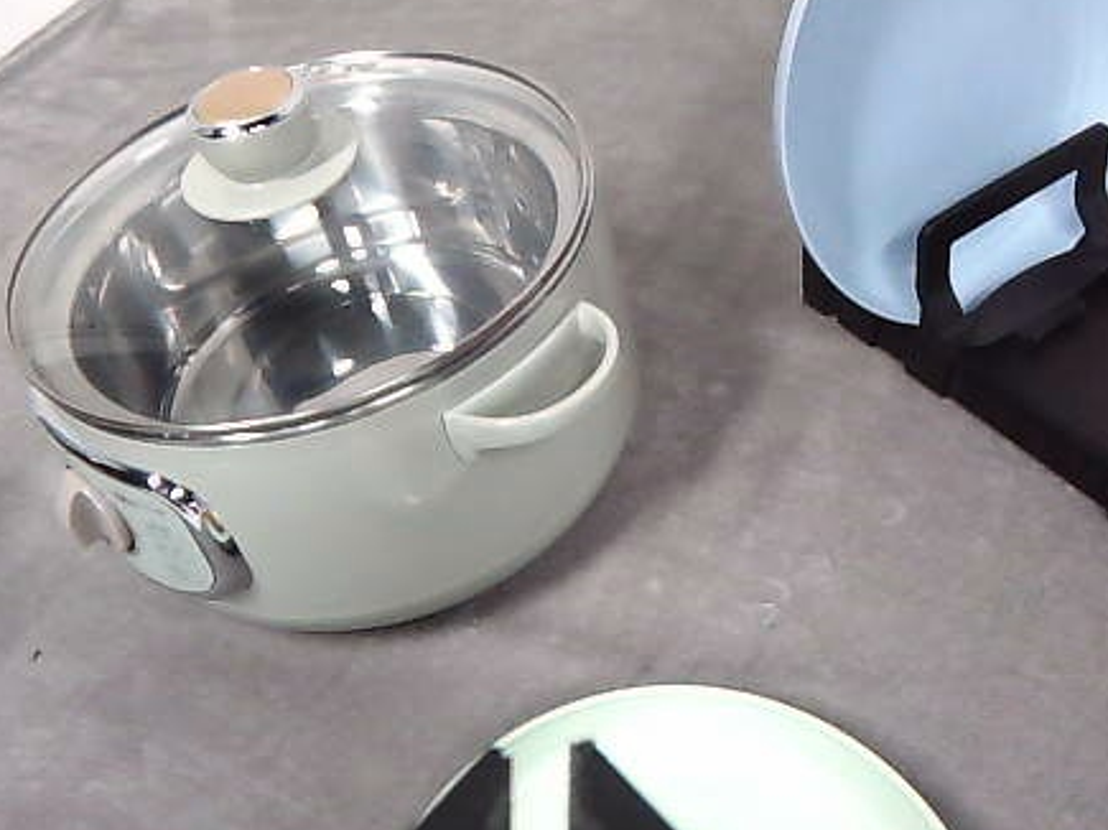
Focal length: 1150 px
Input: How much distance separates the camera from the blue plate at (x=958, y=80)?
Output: 50.7 centimeters
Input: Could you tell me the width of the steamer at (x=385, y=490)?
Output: 22.5 centimeters
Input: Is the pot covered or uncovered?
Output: Covered, with its lid on.
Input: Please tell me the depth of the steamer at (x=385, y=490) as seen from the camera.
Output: 41.0 centimeters
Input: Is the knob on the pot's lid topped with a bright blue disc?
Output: No, the top is tan.
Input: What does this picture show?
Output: A pale green pot with a glass lid sits on a grey surface, with a light blue plate in a black rack to the right and a pale green dish near the dark gripper fingers at the bottom.
